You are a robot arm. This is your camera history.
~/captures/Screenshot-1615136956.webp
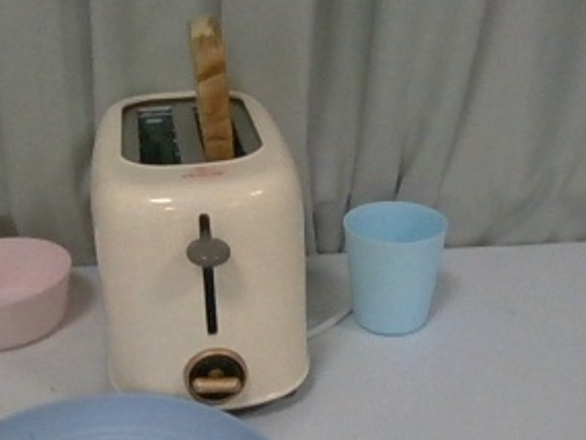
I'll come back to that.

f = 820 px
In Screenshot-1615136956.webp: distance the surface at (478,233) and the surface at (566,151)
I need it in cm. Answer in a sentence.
The estimated distance from the surface at (566,151) to the surface at (478,233) is 10.3 cm.
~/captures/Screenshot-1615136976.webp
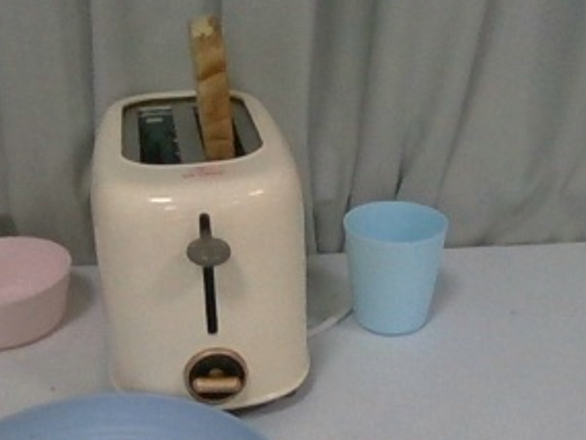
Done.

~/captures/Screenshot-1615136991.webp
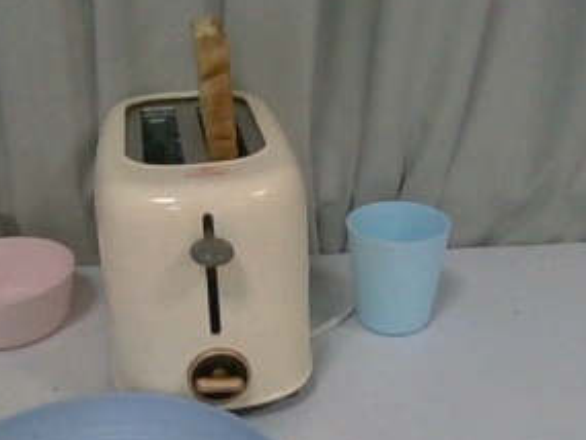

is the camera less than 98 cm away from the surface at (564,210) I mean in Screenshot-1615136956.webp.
yes
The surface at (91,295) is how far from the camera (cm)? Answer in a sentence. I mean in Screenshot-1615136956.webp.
The surface at (91,295) sits 67.8 cm from the camera.
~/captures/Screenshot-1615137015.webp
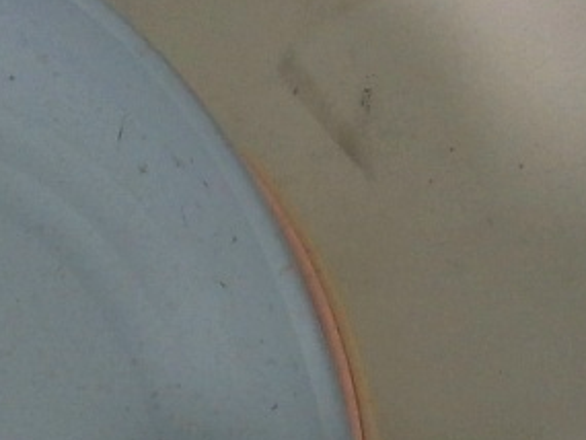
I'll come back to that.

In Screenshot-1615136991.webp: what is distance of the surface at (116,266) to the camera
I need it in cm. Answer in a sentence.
The distance from the camera to the surface at (116,266) is 48.9 cm.
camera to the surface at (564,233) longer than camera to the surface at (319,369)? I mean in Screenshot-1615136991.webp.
yes
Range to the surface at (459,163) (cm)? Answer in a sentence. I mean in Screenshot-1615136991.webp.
In camera coordinates, the surface at (459,163) has a depth of 71.8 cm.
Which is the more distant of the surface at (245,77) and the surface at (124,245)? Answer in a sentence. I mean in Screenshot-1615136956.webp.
Of the pair the surface at (245,77) and the surface at (124,245), the one farther out is the surface at (245,77).
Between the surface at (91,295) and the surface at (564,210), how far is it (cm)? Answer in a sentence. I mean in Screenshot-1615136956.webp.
The Euclidean distance from the surface at (564,210) to the surface at (91,295) measures 42.7 cm.
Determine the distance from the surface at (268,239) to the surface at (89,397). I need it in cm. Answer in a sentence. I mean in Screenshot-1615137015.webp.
As the crow flies, the surface at (268,239) to the surface at (89,397) is 5.2 cm.
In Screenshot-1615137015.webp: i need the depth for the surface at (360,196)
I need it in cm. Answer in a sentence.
The range from the camera to the surface at (360,196) is 19.7 cm.
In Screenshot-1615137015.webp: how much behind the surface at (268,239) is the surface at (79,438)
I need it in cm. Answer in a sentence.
The additional distance from the camera to the surface at (79,438), beyond the surface at (268,239), is 3.2 cm.
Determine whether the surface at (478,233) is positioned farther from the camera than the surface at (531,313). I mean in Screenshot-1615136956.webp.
yes
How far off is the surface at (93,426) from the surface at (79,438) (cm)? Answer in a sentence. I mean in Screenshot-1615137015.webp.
The 3D distance between the surface at (79,438) and the surface at (93,426) comes to 0.3 cm.
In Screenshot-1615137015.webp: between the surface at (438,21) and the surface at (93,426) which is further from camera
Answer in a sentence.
Of the pair the surface at (438,21) and the surface at (93,426), the one farther out is the surface at (438,21).
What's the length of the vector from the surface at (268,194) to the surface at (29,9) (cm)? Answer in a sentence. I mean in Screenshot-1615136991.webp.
In the real scene, the surface at (268,194) and the surface at (29,9) are separated by 25.6 cm, point to point.
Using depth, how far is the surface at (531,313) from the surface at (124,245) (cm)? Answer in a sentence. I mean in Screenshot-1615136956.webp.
As the crow flies, the surface at (531,313) to the surface at (124,245) is 34.3 cm.
